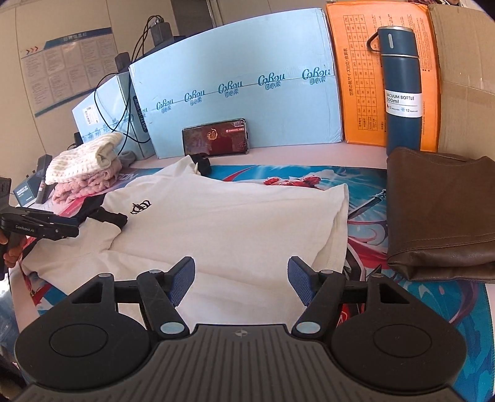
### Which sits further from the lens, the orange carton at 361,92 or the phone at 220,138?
the phone

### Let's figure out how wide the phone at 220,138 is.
2.9 inches

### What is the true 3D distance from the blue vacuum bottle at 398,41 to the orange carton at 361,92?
5.6 inches

